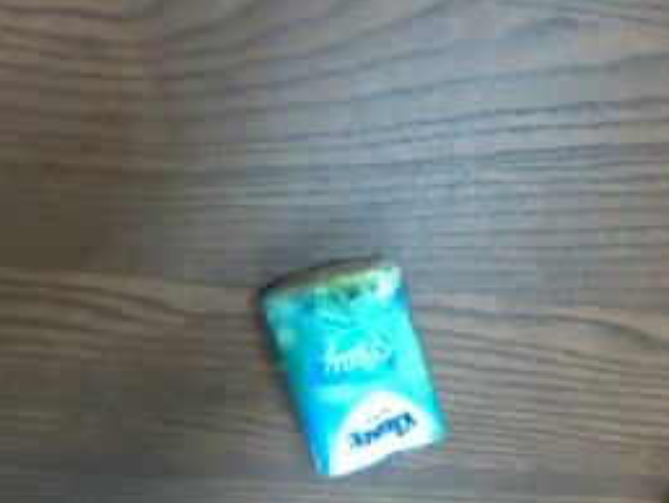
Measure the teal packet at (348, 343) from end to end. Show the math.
True size ≈ 7.7 cm
Opposite edges: (324, 265), (384, 458)
Size in pixels = √((384 − 324)² + (458 − 265)²) = 202 px
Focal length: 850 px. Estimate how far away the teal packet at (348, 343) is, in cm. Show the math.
Depth = focal length × true size ÷ size in pixels = 850 × 7.7 ÷ 202 = 32.4 cm
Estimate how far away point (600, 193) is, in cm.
35.4
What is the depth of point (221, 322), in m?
0.332
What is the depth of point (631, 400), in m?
0.366
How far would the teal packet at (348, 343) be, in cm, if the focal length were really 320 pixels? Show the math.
Depth = focal length × true size ÷ size in pixels = 320 × 7.7 ÷ 202 = 12.2 cm
